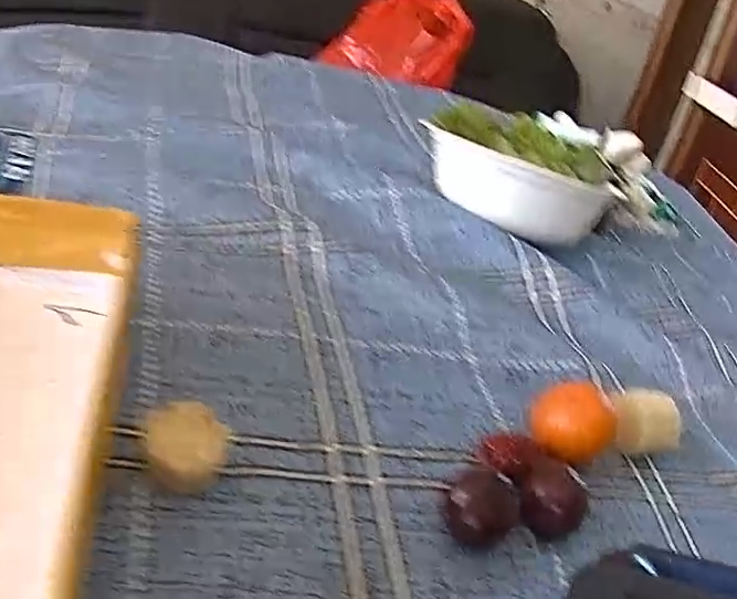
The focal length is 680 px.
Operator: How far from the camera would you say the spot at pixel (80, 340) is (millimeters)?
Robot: 263 millimeters
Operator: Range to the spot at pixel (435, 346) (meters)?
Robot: 0.341 meters
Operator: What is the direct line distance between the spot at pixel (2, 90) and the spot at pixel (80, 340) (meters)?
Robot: 0.348 meters
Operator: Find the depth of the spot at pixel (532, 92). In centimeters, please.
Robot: 164.7 centimeters
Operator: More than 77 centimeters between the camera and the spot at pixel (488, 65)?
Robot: yes
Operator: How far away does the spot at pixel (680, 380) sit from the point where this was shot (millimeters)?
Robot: 392 millimeters
